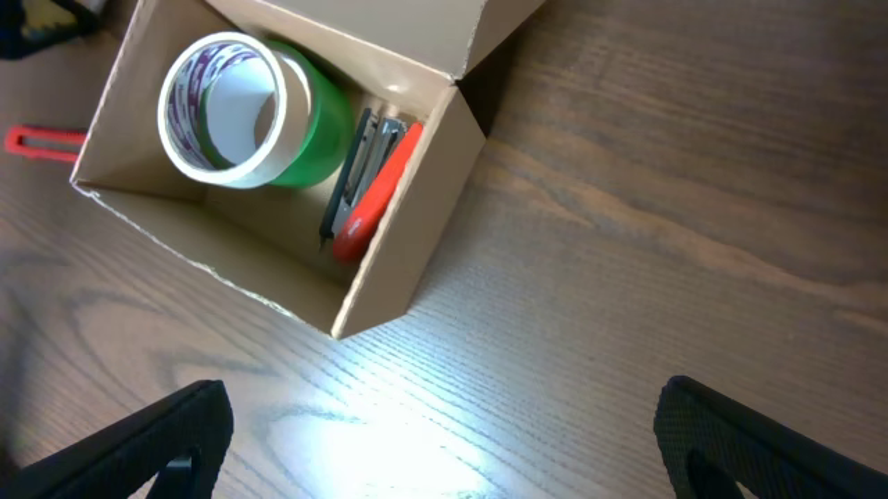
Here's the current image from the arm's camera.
Question: Where does the box at (396,47) sit relative to the end effector, in its frame, along all three axes?
Answer: Left: 21 mm, up: 69 mm and forward: 156 mm

